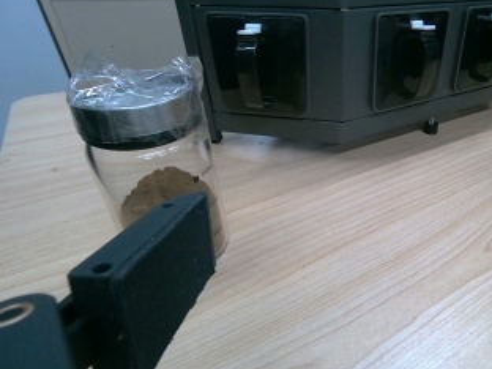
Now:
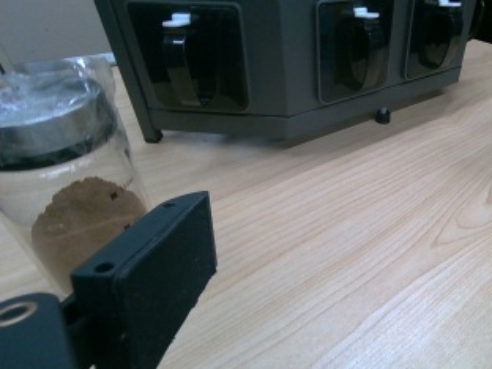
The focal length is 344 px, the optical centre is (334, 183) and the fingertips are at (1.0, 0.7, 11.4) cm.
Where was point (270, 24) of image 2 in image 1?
[333, 34]
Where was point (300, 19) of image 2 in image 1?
[361, 30]
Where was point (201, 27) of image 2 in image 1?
[269, 36]
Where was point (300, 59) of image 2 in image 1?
[357, 67]
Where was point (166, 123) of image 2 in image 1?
[228, 125]
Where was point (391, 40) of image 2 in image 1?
[444, 52]
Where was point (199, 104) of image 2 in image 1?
[262, 107]
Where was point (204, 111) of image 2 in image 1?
[264, 114]
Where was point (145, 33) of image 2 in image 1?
[220, 41]
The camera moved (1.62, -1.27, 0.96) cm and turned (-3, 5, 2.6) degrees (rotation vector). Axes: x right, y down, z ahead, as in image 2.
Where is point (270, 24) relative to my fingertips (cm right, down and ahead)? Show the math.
Same point in image 1: (333, 34)
Lens distortion: small
With the camera's turn undone = (333, 34) rotated by (3, -5, -2.6) degrees = (295, 12)
Parallax in x = 295 - 270 = 25 px
Pixels from centre = 295 - 334 = -39 px
Depth = (focal length × move right - pixels from centre × move ahead) / parallax = (344 × 1.62 - (-39) × 0.96) / 25 = (557.28 - (-37.44)) / 25 = 594.72 / 25 = 23.8 cm
Right of the camera = (x - centre x) × depth / focal length = (270 - 334) × 23.8 / 344 = -4.4 cm
Down from the camera = (y - centre y) × depth / focal length = (24 - 183) × 23.8 / 344 = -11.0 cm
Offset = (right, down, depth) - fingertips = (-4.4, -11.0, 23.8) - (1.0, 0.7, 11.4) = (-5.4, -11.7, 12.4) cm
If I closed now, would that point be between the fingertips? no
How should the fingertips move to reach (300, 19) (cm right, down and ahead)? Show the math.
Same point in image 1: (361, 30)
Lens distortion: small
With the camera's turn undone = (361, 30) rotated by (3, -5, -2.6) degrees = (324, 8)
Parallax in x = 324 - 300 = 24 px
Pixels from centre = 324 - 334 = -10 px
Depth = (focal length × move right - pixels from centre × move ahead) / parallax = (344 × 1.62 - (-10) × 0.96) / 24 = (557.28 - (-9.6)) / 24 = 566.88 / 24 = 23.6 cm
Right of the camera = (x - centre x) × depth / focal length = (300 - 334) × 23.6 / 344 = -2.3 cm
Down from the camera = (y - centre y) × depth / focal length = (19 - 183) × 23.6 / 344 = -11.3 cm
Offset = (right, down, depth) - fingertips = (-2.3, -11.3, 23.6) - (1.0, 0.7, 11.4) = (-3.3, -12.0, 12.2) cm
If I closed now, would that point be between the fingertips? no
